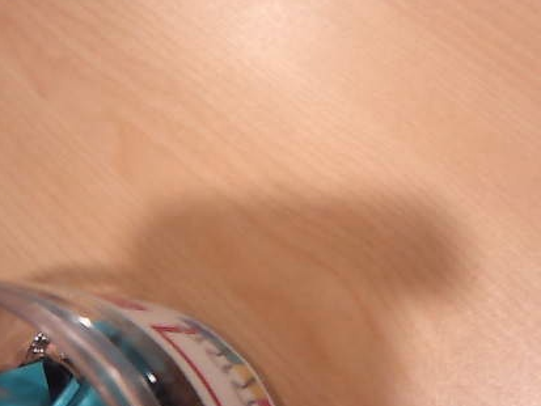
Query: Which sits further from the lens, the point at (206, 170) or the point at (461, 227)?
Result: point at (206, 170)
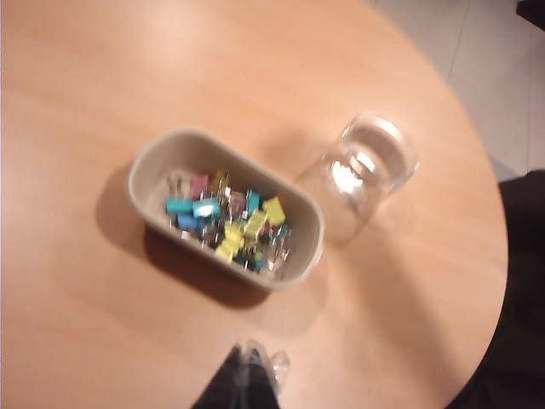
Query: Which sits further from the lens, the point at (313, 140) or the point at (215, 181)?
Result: point at (313, 140)
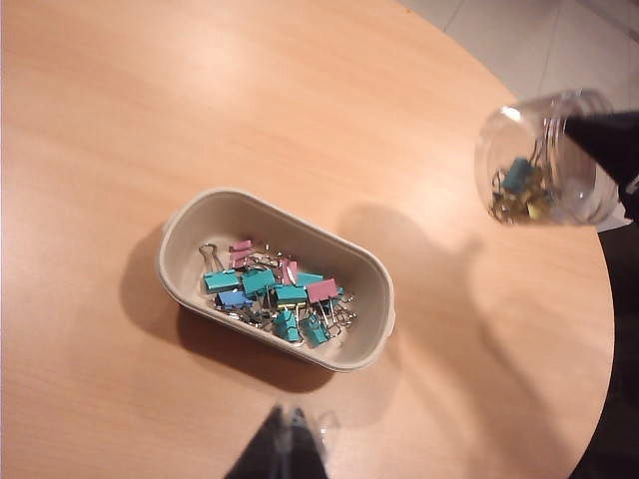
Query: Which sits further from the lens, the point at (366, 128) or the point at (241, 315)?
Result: point at (366, 128)
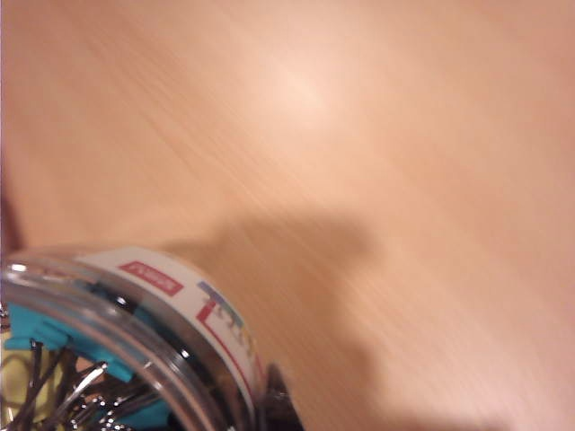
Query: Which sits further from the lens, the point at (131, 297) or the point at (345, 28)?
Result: point at (345, 28)
